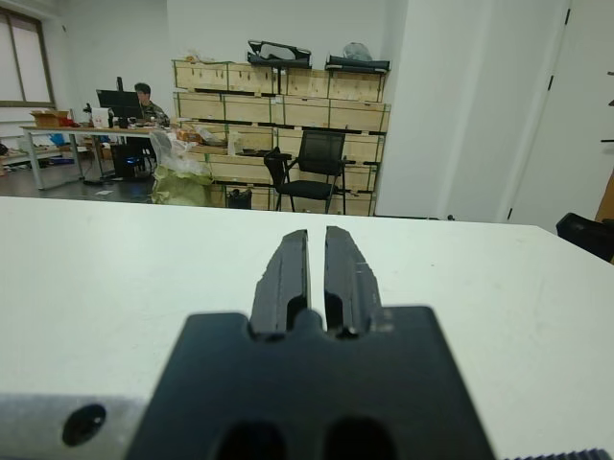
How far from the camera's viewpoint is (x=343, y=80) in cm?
222.0

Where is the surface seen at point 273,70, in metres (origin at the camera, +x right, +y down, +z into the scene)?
(-0.328, -1.334, 2.157)

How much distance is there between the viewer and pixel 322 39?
7.586 feet

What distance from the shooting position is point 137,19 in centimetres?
299.9

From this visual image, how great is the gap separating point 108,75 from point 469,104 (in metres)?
3.76

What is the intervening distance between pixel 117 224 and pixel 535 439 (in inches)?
22.10

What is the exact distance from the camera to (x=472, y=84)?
1.98 metres

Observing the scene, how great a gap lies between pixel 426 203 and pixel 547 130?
88.4 cm

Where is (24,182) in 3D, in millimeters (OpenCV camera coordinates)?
(-2655, -577, 2507)

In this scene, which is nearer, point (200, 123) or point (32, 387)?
point (32, 387)

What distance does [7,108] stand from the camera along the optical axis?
2957 mm

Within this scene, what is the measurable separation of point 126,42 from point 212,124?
6.455ft

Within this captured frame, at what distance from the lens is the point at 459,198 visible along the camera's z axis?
2258 millimetres

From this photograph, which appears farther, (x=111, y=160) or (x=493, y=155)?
(x=111, y=160)

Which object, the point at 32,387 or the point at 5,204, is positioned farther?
the point at 5,204

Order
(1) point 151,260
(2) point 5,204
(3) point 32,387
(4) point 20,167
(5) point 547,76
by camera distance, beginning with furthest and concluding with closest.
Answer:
1. (4) point 20,167
2. (5) point 547,76
3. (2) point 5,204
4. (1) point 151,260
5. (3) point 32,387

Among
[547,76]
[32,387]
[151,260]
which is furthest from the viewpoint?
[547,76]

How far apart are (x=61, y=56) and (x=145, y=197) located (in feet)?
8.11

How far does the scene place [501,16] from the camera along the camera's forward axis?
1807mm

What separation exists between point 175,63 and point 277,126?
887mm

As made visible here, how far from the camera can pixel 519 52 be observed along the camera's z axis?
73.49 inches

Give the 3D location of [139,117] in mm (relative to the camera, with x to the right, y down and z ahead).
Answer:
(-1574, -1142, 2510)

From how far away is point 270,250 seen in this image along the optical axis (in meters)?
0.41
